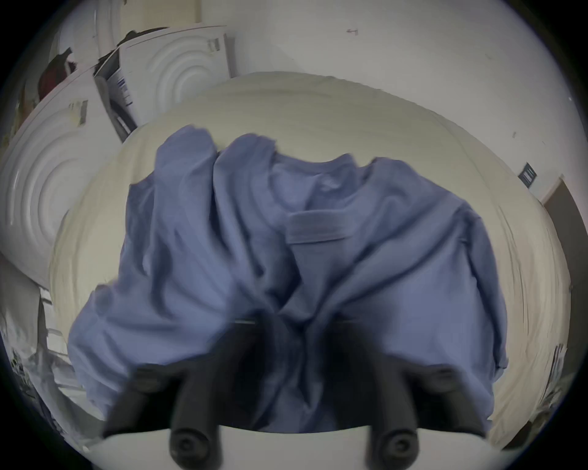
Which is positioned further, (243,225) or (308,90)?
(308,90)

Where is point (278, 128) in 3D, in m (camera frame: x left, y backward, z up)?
(0.024, -0.236, 0.167)

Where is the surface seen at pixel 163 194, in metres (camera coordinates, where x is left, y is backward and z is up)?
(0.166, -0.176, 0.053)

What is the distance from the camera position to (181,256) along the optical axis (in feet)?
0.521

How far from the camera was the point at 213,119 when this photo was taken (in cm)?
27.9

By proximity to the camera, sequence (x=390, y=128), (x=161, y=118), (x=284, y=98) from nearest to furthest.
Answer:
(x=390, y=128), (x=284, y=98), (x=161, y=118)

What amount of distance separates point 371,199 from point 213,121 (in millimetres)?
319

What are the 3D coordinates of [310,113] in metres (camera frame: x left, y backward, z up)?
(-0.031, -0.273, 0.229)

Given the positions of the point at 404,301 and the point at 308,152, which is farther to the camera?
the point at 308,152

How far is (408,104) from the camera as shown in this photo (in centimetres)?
43.5

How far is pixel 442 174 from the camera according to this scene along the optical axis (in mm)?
187

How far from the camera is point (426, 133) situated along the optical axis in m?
0.270

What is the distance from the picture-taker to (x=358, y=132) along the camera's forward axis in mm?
234

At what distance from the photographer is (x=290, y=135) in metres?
0.221

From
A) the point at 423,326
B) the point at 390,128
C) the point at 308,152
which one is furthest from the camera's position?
the point at 390,128

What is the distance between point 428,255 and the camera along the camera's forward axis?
14.4cm

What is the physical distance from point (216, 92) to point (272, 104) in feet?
1.242

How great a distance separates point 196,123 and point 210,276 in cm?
33.0

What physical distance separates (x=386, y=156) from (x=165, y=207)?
289mm

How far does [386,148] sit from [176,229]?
11.59 inches

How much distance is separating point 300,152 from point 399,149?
0.156 meters

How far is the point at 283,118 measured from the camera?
257mm

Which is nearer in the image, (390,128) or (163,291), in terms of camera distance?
(163,291)
